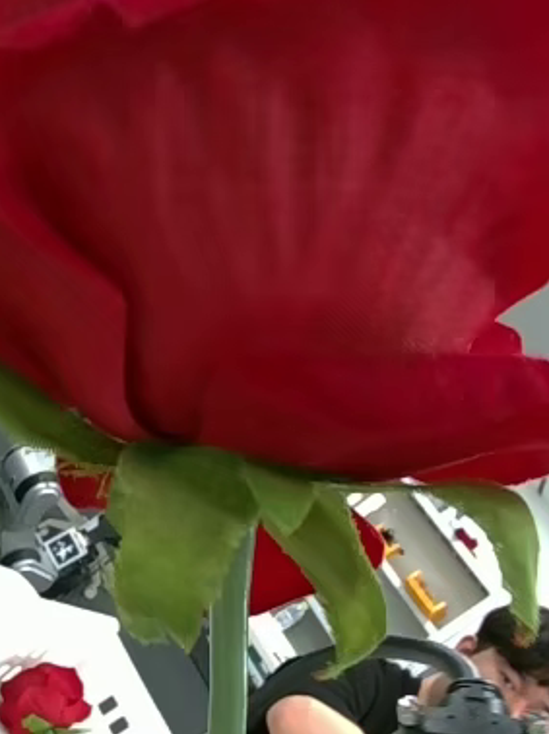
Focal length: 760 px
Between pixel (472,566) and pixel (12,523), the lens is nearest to pixel (12,523).
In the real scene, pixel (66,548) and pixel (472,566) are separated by 3.94 m, point to point.
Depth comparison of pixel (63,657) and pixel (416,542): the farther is pixel (416,542).
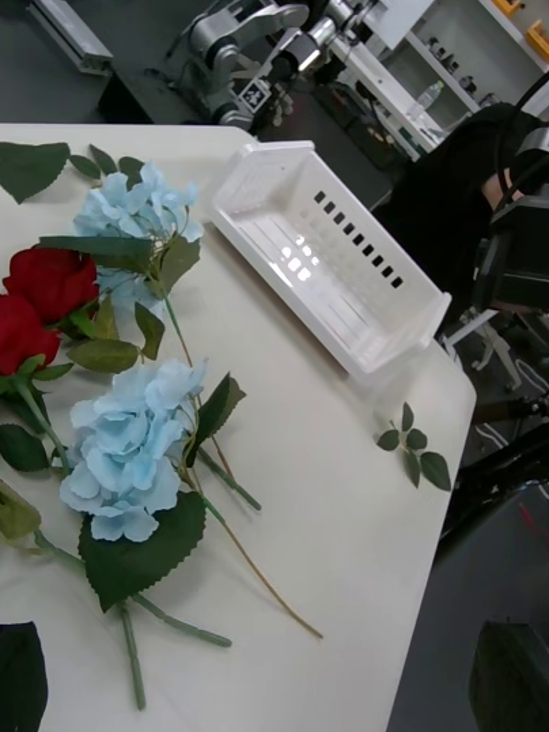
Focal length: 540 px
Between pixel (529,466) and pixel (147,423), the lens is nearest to pixel (147,423).
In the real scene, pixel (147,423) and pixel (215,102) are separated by 2.21 m, point to point.
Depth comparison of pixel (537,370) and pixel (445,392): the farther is pixel (537,370).
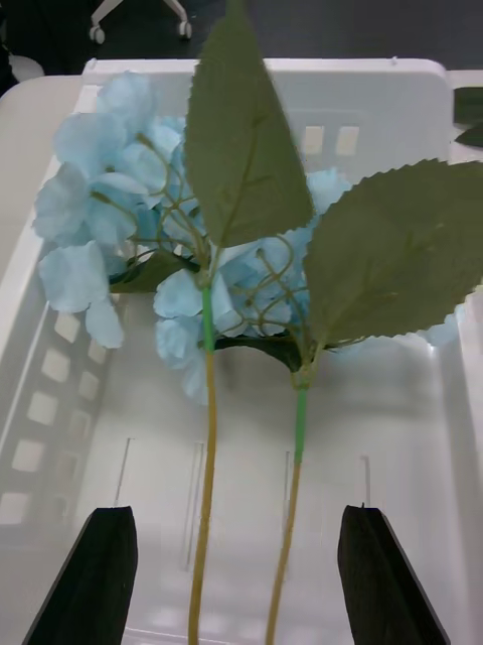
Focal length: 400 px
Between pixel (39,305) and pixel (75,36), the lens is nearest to pixel (39,305).
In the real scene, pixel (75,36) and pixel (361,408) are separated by 2.24 m, point to point.
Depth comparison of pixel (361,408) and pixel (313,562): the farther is pixel (361,408).
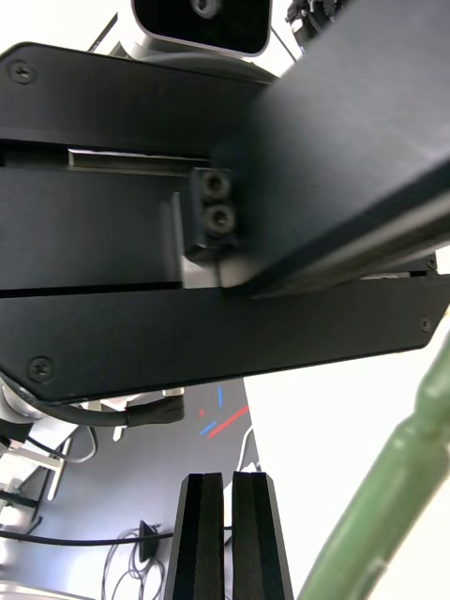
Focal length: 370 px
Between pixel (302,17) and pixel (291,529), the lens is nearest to pixel (291,529).
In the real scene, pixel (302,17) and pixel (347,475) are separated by 1.01 m, point to point.
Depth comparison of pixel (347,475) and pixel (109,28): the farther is pixel (109,28).
